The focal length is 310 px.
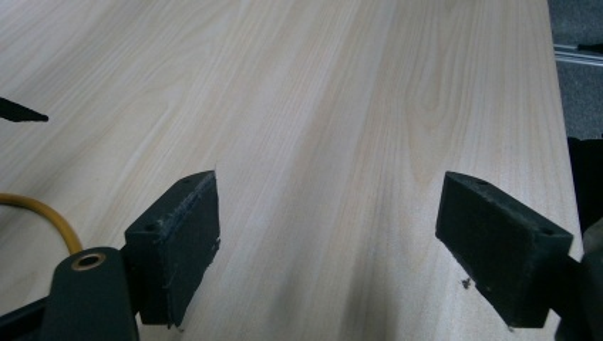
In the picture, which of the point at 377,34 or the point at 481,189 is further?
the point at 377,34

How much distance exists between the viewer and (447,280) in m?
0.131

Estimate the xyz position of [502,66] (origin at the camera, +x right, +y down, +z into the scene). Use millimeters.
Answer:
(128, -67, 195)

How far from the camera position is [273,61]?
0.700ft

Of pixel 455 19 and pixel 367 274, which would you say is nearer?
pixel 367 274

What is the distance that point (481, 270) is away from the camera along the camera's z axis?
0.265 ft

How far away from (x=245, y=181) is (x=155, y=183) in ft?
0.163

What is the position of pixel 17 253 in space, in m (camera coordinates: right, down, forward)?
(-0.141, 0.041, 0.152)

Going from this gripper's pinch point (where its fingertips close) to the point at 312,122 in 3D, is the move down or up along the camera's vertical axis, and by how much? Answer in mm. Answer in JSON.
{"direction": "up", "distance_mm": 36}

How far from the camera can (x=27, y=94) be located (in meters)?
0.217

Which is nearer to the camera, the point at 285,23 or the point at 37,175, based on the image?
the point at 37,175

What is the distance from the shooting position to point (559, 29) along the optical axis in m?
1.239

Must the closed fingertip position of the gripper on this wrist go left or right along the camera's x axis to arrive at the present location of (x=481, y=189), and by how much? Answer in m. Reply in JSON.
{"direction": "right", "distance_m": 0.039}

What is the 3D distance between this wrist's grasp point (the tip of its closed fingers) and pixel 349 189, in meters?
0.046

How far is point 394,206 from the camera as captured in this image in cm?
15.0

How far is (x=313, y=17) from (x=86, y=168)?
0.188 metres

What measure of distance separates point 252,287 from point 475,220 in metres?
0.094

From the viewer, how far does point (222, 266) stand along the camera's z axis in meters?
0.141

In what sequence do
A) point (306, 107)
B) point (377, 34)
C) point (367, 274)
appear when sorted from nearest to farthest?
point (367, 274) < point (306, 107) < point (377, 34)

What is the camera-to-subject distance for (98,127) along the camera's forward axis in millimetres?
194

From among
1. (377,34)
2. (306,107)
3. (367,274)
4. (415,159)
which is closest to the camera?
(367,274)

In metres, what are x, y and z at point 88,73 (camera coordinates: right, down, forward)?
(-0.156, -0.072, 0.224)

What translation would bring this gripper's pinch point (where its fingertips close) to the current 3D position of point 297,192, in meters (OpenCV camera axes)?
(-0.012, 0.004, 0.045)

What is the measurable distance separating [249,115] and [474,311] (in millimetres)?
151

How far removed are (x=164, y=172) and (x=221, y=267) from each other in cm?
6.6

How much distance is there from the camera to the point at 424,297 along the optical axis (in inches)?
5.03

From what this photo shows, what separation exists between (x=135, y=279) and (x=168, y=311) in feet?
0.034
